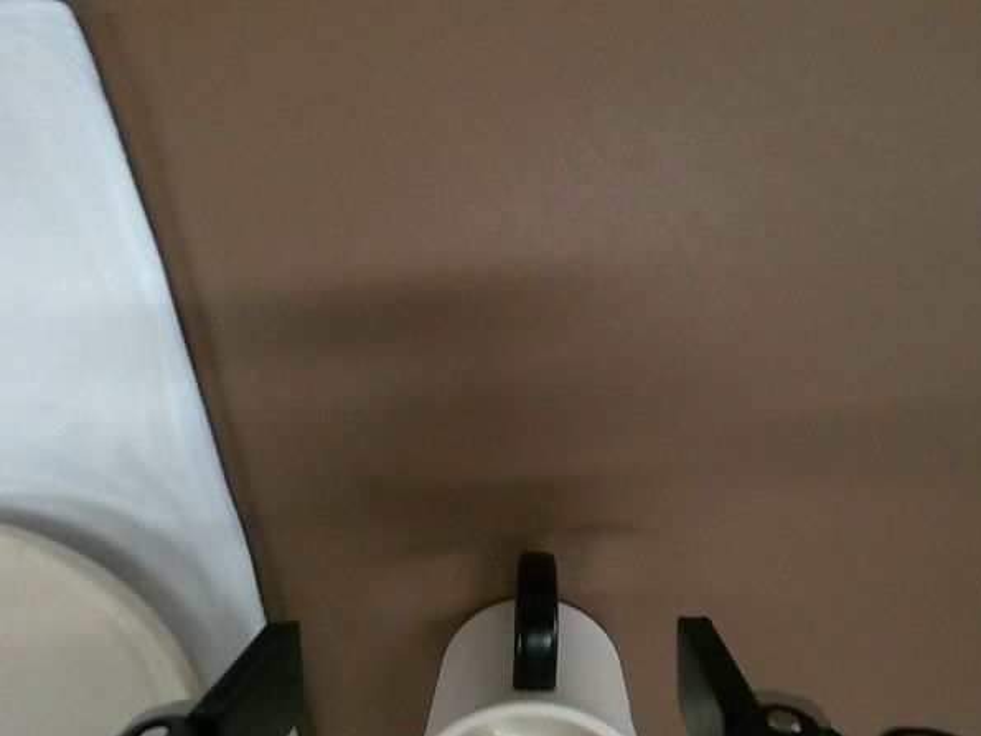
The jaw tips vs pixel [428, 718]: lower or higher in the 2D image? higher
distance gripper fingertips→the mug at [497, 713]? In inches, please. 3.2
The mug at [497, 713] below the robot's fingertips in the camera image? yes
